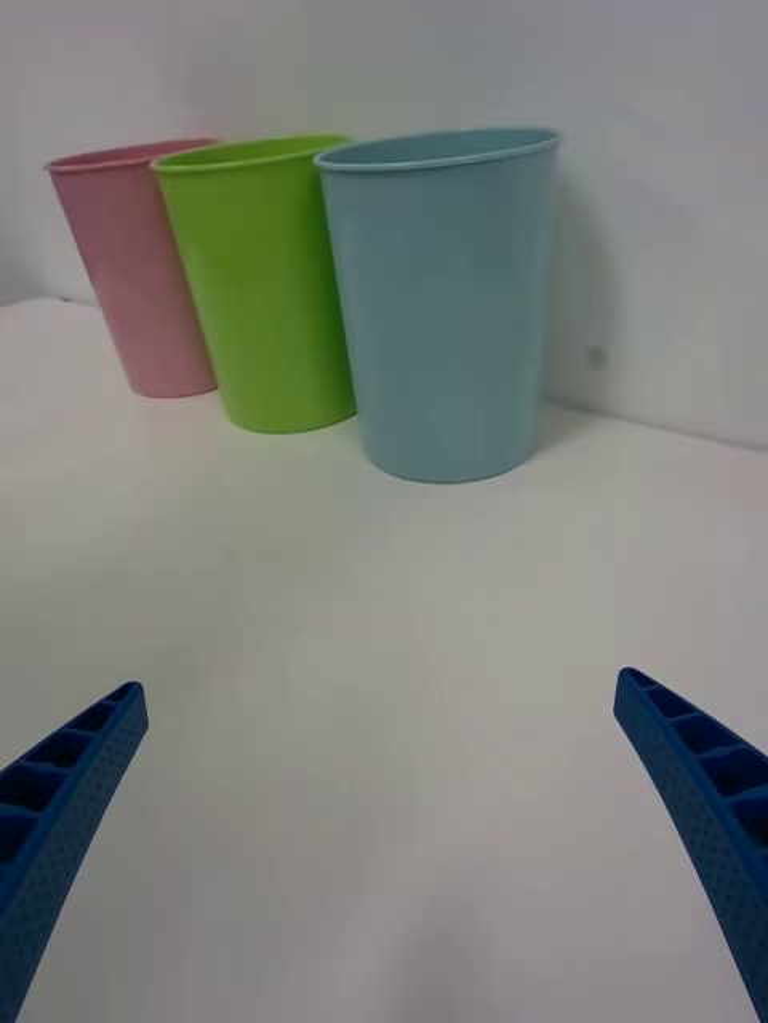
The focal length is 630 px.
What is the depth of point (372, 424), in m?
0.491
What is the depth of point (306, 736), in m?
0.314
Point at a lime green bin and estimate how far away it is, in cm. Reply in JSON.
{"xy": [266, 280], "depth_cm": 49.3}
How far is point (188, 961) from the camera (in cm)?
23.7
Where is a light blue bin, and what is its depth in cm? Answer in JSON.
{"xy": [447, 304], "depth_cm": 40.4}
